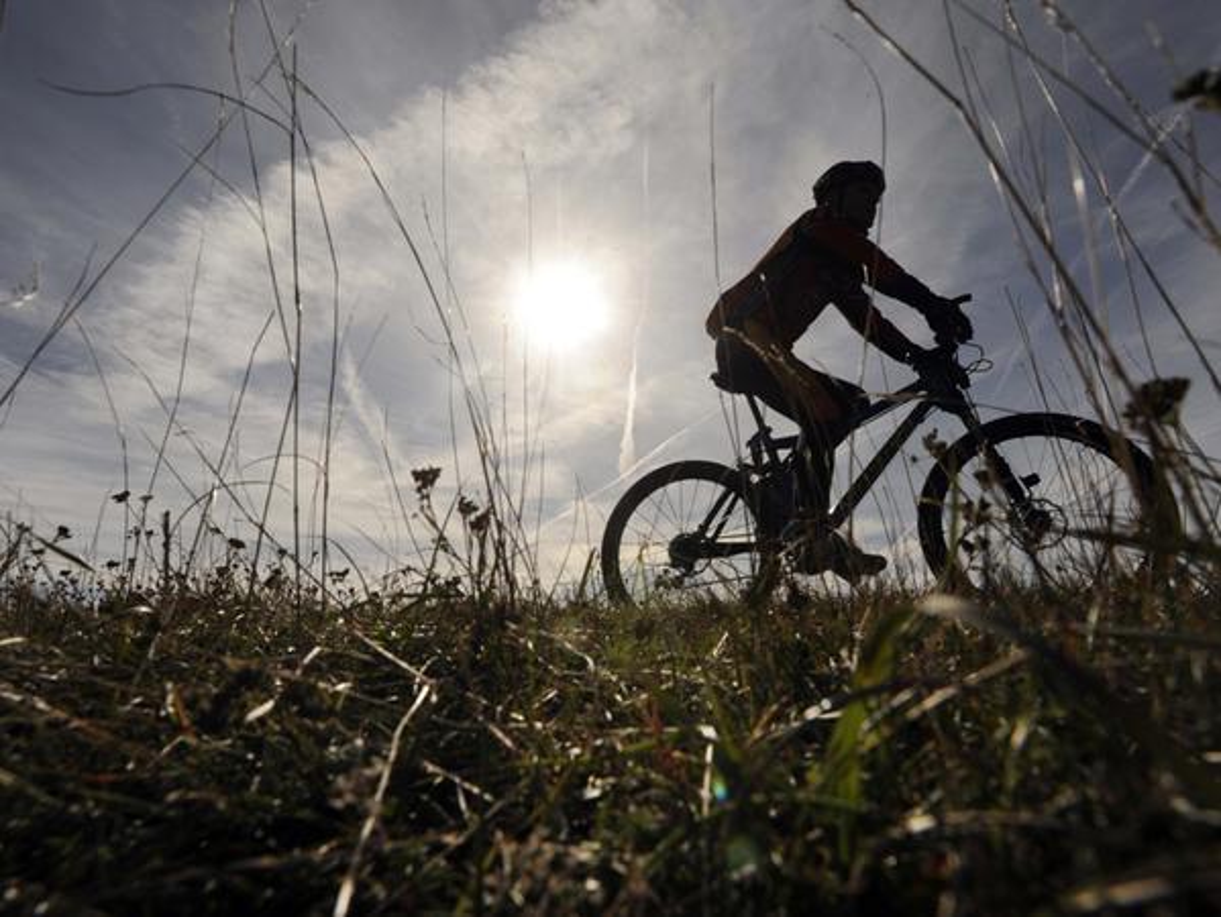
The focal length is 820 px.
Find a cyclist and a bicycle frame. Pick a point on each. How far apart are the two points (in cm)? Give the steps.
Cyclist: at (795, 304), depth ≈ 287.4 cm
Bicycle frame: at (887, 447), depth ≈ 277.2 cm
Gap across the image ≈ 58.0 cm
Depth gap = 287.4 − 277.2 = 10.2 cm
Total distance = √(gap across the image² + depth gap²) = √(58.0² + 10.2²) = 58.9 cm
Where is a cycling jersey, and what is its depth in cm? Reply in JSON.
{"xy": [820, 284], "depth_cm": 284.1}
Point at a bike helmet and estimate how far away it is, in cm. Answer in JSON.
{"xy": [848, 178], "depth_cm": 294.2}
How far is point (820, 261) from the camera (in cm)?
282.1
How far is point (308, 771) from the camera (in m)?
1.007
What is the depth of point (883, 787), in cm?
90.4
